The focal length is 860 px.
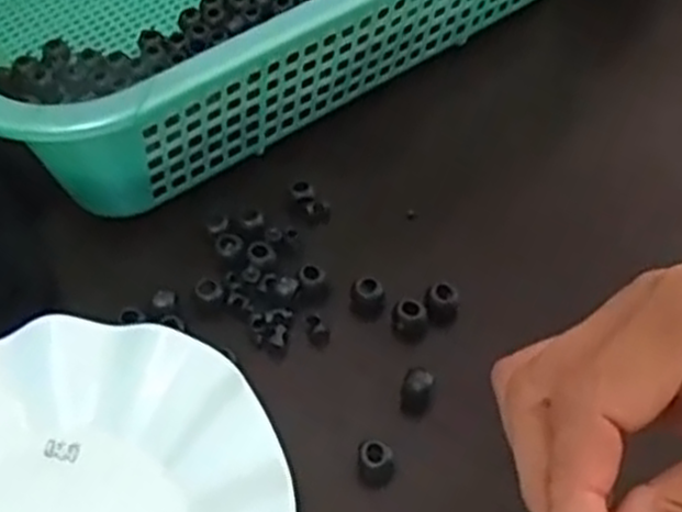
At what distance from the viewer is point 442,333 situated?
0.396 meters

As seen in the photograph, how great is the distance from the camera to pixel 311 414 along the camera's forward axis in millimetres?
369

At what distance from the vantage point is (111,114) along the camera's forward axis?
0.333m

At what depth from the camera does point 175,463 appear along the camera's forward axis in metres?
0.344

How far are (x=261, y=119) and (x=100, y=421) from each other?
0.163 m

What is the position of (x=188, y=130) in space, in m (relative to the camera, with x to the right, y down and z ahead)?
(-0.070, -0.058, 0.391)

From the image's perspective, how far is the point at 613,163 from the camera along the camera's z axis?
1.536 ft

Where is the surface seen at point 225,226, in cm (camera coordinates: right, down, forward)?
(-5.6, -1.4, 41.7)

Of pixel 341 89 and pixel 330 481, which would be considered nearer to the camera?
pixel 330 481

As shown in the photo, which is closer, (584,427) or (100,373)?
(584,427)

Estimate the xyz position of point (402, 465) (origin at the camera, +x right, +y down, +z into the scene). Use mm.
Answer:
(25, 86, 354)

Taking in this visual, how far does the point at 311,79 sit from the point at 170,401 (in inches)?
6.75

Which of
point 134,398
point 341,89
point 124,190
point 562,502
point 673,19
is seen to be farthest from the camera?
point 673,19

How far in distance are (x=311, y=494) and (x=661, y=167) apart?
0.853 feet

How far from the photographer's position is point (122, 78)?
464 mm

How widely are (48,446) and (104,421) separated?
25 millimetres

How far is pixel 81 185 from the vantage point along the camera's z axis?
1.304 ft

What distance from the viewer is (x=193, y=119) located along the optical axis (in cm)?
38.6

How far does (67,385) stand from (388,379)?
0.139 meters

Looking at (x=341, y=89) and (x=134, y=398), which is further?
(x=341, y=89)

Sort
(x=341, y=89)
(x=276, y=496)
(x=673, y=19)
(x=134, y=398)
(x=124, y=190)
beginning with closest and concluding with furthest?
(x=276, y=496) → (x=134, y=398) → (x=124, y=190) → (x=341, y=89) → (x=673, y=19)

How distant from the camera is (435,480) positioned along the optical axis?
0.352 metres
